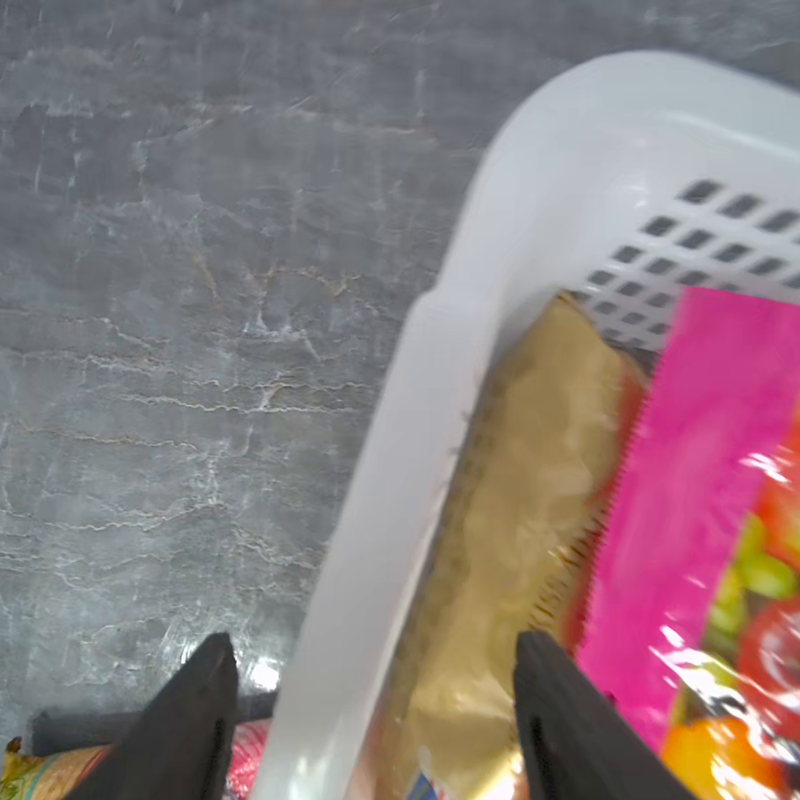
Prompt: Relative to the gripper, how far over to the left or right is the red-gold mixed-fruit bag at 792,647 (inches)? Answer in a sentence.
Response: Measured sideways from the fingers, the position of the red-gold mixed-fruit bag at 792,647 is 4.2 inches to the right.

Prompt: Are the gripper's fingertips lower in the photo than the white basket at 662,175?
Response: Yes.

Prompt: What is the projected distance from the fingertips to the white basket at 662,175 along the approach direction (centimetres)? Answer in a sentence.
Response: The remaining forward travel before the fingers are even with the white basket at 662,175 is 5.7 centimetres.

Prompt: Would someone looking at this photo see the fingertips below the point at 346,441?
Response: Yes.

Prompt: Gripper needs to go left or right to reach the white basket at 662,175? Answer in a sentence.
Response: With the gripper as reference, the white basket at 662,175 sits to the right.

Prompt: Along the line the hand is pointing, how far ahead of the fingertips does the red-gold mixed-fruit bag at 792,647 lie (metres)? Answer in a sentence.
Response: The gripper's remaining advance to be level with the red-gold mixed-fruit bag at 792,647 is 0.013 metres.

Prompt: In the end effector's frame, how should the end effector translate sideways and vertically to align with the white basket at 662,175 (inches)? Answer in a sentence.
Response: It's 2.8 inches to the right and 3.3 inches up in the gripper's frame.

